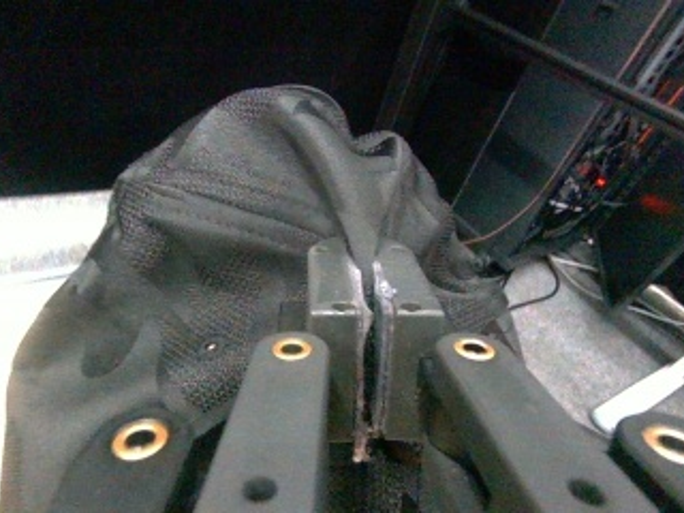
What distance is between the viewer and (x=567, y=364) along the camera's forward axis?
58.63 inches

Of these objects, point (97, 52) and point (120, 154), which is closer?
point (97, 52)

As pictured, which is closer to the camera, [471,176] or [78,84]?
[78,84]

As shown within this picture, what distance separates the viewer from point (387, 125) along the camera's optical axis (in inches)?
56.47

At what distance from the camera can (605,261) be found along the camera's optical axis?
1.747 metres

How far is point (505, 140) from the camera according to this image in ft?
4.643

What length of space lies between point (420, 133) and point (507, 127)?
0.260 m

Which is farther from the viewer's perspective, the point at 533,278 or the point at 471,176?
the point at 533,278

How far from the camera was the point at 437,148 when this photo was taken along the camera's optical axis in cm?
147.8

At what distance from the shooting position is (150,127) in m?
1.114

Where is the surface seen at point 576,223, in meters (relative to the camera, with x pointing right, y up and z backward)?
(0.876, 0.125, -1.806)

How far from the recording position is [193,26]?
38.97 inches

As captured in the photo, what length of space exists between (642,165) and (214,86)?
1.486 metres

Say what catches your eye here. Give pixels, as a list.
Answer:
- bag (210, 266)

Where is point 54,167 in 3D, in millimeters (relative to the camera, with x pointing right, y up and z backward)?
(-685, 212, -1056)

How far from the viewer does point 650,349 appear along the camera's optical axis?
1668 mm

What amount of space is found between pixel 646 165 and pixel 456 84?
834mm

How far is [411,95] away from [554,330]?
0.909 metres
